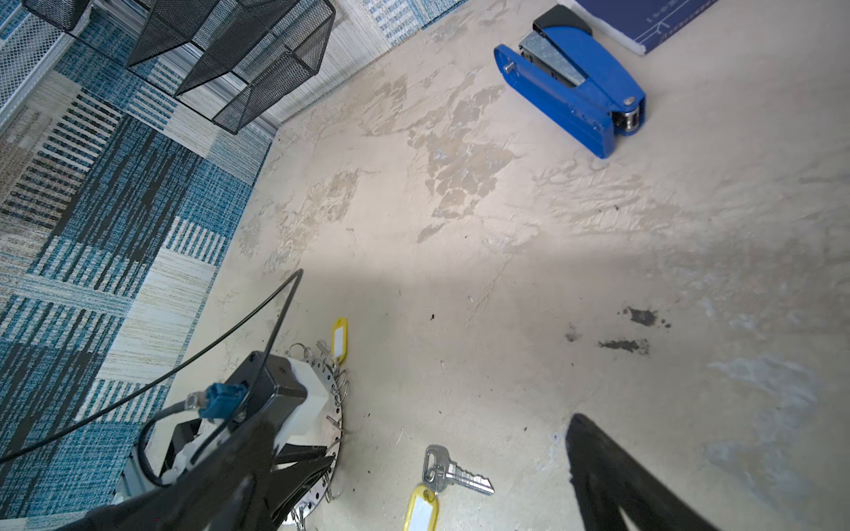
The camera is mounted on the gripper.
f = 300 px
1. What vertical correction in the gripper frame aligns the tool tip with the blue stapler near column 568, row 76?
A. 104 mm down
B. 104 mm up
B
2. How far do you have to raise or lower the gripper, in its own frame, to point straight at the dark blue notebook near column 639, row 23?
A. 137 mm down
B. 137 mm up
B
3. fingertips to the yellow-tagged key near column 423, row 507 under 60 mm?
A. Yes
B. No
B
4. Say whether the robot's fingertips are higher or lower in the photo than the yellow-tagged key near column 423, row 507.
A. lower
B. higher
B
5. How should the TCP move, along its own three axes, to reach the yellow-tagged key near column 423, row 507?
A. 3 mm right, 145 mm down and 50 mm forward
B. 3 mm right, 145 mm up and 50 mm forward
A
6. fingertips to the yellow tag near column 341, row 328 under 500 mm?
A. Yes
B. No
A
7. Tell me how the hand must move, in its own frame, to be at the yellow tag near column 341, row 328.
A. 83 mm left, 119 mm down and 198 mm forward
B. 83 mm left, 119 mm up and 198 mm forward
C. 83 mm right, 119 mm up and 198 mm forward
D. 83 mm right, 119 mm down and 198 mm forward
A
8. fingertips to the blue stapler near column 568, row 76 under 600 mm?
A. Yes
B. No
A
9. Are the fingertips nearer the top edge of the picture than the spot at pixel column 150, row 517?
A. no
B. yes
B
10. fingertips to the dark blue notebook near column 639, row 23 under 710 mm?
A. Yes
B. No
A
